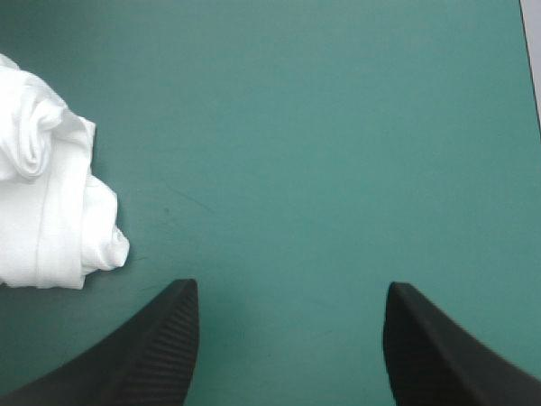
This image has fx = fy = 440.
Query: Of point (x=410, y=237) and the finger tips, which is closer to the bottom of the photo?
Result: the finger tips
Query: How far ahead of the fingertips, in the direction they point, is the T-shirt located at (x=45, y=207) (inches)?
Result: ~7.0 in
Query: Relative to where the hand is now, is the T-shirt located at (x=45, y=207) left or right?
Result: left
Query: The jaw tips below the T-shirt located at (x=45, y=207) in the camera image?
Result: yes
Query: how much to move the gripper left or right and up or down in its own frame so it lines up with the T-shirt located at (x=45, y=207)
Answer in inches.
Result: left: 6.5 in, then down: 1.7 in
